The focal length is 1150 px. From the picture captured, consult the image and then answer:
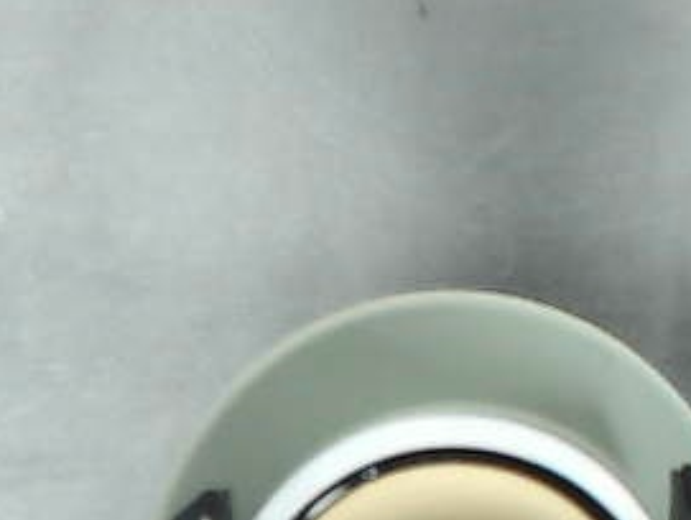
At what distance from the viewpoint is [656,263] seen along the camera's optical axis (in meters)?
0.381

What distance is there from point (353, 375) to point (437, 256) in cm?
27.5

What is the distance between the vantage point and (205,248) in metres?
0.393

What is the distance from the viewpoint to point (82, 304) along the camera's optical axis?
393 mm

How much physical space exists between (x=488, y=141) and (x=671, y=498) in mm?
298

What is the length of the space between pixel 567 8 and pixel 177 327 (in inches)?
6.71

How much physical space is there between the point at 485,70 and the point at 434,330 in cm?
28.8

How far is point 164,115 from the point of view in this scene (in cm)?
39.7

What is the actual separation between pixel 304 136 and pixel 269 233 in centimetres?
3.5

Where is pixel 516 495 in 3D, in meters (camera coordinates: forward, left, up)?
(0.093, -0.014, -0.019)

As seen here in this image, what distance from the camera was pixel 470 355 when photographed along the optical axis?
0.113 m

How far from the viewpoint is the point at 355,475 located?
0.314ft

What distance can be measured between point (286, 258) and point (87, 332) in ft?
0.225

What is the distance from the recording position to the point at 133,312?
0.392 meters

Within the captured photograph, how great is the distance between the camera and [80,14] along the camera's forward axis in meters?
0.400

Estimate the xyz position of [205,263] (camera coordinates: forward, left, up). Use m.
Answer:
(0.392, 0.046, -0.001)

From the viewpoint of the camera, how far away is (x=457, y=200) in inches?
15.30

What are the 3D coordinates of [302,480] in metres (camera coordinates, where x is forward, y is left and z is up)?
(0.097, 0.003, -0.018)
